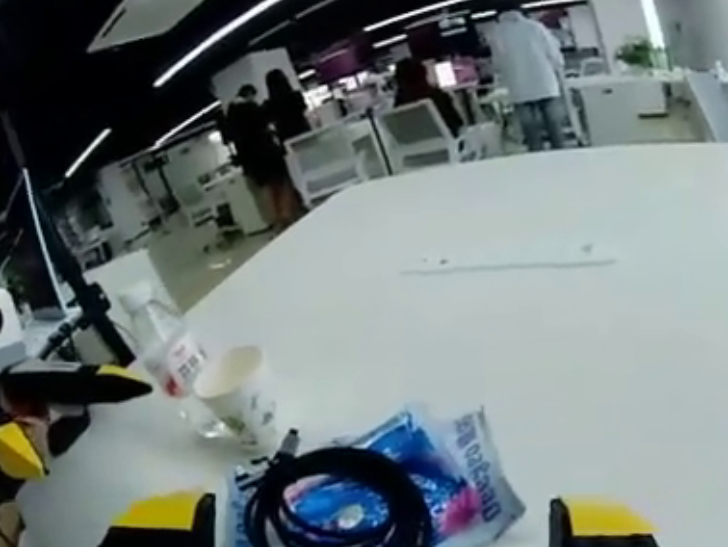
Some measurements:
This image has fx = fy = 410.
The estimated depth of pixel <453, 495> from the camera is 22.5 cm.
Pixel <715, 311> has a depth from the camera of 28.4 cm.
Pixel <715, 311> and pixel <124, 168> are 634.4 cm apart.
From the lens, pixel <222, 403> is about 31.1 cm away.
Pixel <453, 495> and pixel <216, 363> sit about 24.7 cm from each other.
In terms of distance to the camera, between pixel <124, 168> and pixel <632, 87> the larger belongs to pixel <124, 168>.
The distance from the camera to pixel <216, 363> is 36.2 cm.
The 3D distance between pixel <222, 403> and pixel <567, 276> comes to 38.5 cm.
